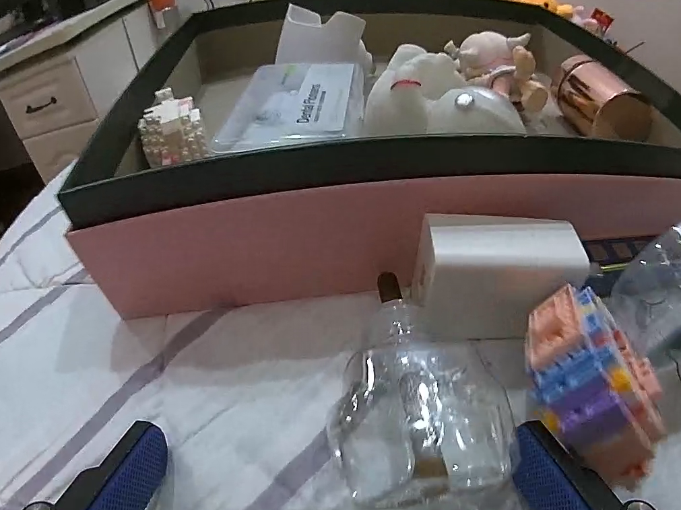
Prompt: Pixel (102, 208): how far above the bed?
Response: approximately 4.7 centimeters

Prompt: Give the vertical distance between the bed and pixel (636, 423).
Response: approximately 3.3 centimeters

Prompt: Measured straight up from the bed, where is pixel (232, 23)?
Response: approximately 4.2 centimeters

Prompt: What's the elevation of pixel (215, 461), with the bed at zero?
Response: approximately 0.0 centimeters

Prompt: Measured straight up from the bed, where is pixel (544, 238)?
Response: approximately 3.3 centimeters

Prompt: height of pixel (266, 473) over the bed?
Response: approximately 0.0 centimeters

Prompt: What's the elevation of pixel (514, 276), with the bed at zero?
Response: approximately 2.8 centimeters

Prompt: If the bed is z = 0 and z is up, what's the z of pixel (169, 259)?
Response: approximately 2.5 centimeters

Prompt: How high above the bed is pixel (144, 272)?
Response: approximately 2.1 centimeters

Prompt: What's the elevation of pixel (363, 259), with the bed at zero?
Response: approximately 1.5 centimeters

